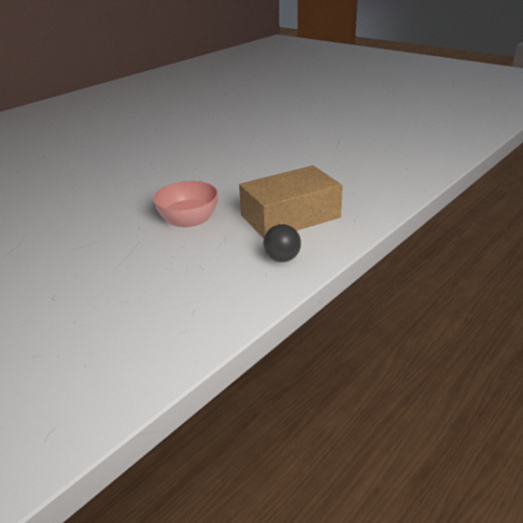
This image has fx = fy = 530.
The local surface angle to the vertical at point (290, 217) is 0°.
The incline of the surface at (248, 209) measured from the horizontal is 90°.
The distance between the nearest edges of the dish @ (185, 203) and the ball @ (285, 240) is 4in.
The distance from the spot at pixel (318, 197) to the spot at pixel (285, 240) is 4in.
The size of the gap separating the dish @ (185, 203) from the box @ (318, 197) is 1in.
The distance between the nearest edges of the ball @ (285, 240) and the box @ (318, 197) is 1in.
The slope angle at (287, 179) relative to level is 0°.
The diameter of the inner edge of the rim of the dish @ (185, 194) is 3in.
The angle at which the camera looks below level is 34°.
